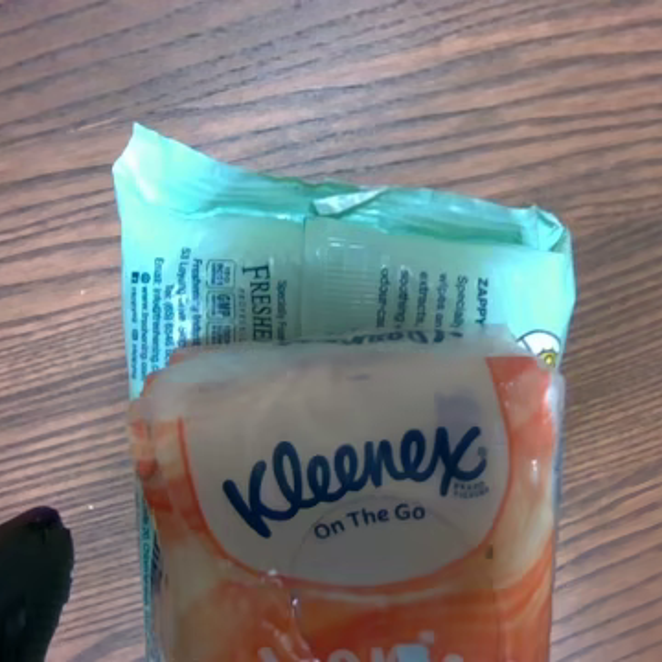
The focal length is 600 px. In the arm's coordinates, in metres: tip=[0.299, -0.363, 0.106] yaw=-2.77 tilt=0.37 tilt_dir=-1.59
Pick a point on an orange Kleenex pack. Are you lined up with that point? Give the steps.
Orange Kleenex pack: pixel (348, 453)
Where the gripper would land: (370, 543)
Error right in the picture ≈ -0.005 m
Error up in the picture ≈ 0.020 m
Picture right, in the arm's axes = (cos(yaw), sin(yaw)) = (cos(-2.77), sin(-2.77)) = (-0.932, -0.363)
Picture up, in the arm's axes = (-sin(yaw), cos(yaw)) = (0.363, -0.932)
Move = error right · picture right + error up · picture up = -0.005 · (-0.932, -0.363) + 0.020 · (0.363, -0.932) = (0.012, -0.017) m
Target = tip + move = (0.299, -0.363) + (0.012, -0.017) = (0.311, -0.380) m
Length of the move = √(0.012² + (-0.017)²) = 0.021 m
Lined up (within 0.02 m)? 0.021 ≥ 0.02, so no
